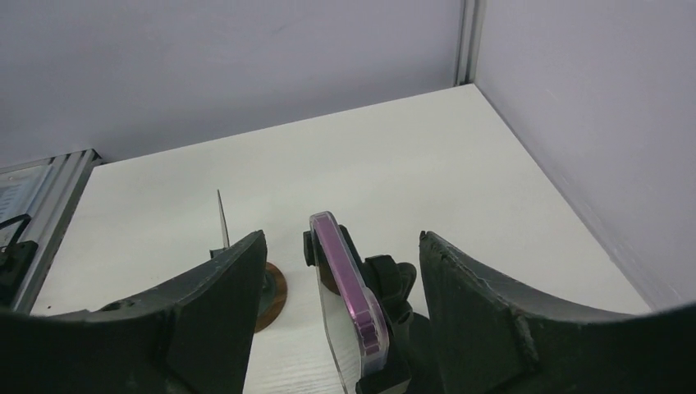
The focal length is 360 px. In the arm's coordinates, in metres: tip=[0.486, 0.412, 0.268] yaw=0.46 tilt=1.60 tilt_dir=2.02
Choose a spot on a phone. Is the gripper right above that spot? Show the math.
Phone: pixel (354, 318)
Going straight down, the gripper lands at: (344, 251)
Gap right in the picture ≈ 0.003 m
Gap up in the picture ≈ -0.030 m
Picture right, in the arm's axes = (cos(yaw), sin(yaw)) = (cos(0.46), sin(0.46)) = (0.896, 0.444)
Picture up, in the arm's axes = (-sin(yaw), cos(yaw)) = (-0.444, 0.896)
Move = gap right × picture right + gap up × picture up = 0.003 × (0.896, 0.444) + (-0.030) × (-0.444, 0.896) = (0.016, -0.026) m
New position = tip + move = (0.486, 0.412) + (0.016, -0.026) = (0.502, 0.386) m
Length of the move = √(0.016² + (-0.026)²) = 0.031 m
Lined up (within 0.02 m)? 0.031 ≥ 0.02, so no
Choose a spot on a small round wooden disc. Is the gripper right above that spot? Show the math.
Small round wooden disc: pixel (267, 318)
Going straight down, the gripper lands at: (344, 251)
Gap right in the picture ≈ -0.109 m
Gap up in the picture ≈ 0.073 m (measured in the arm's xy plane; from this camera angle, the point appears below the landing spot)
Picture right, in the arm's axes = (cos(yaw), sin(yaw)) = (cos(0.46), sin(0.46)) = (0.896, 0.444)
Picture up, in the arm's axes = (-sin(yaw), cos(yaw)) = (-0.444, 0.896)
Move = gap right × picture right + gap up × picture up = -0.109 × (0.896, 0.444) + 0.073 × (-0.444, 0.896) = (-0.130, 0.017) m
New position = tip + move = (0.486, 0.412) + (-0.130, 0.017) = (0.356, 0.429) m
Length of the move = √((-0.130)² + 0.017²) = 0.131 m
Lined up (within 0.02 m)? 0.131 ≥ 0.02, so no
